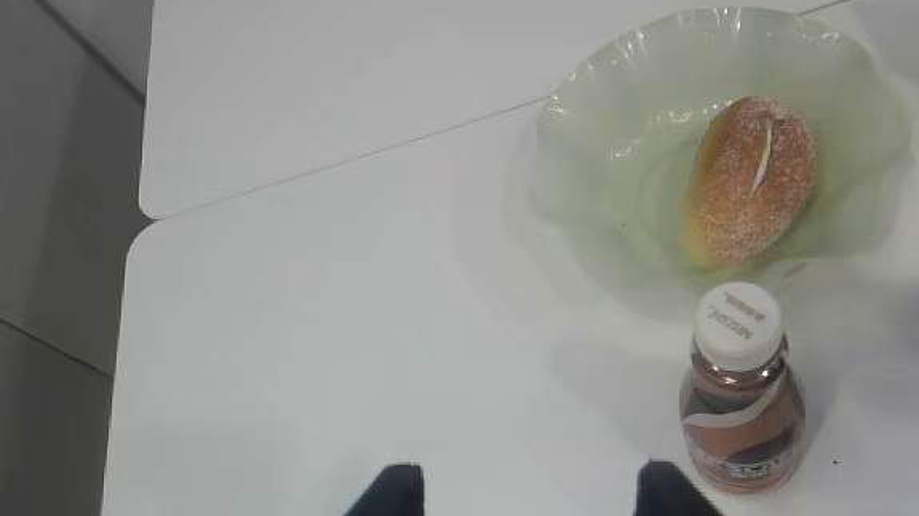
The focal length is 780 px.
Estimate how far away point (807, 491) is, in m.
0.416
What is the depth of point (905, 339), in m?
0.440
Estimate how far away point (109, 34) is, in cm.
118.5
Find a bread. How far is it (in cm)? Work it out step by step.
Pixel: (748, 179)
Endpoints: (730, 266), (773, 101)
Size in pixels = sqrt((773 - 730)**2 + (266 - 101)**2) = 171 px
Physical size ~ 10.1 cm
Depth = focal length * physical size / size in pixels = 780 * 10.1 / 171 = 46.1 cm
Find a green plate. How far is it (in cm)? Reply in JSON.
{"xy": [590, 163], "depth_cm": 52.3}
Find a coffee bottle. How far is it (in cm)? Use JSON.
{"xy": [739, 390], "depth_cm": 31.3}
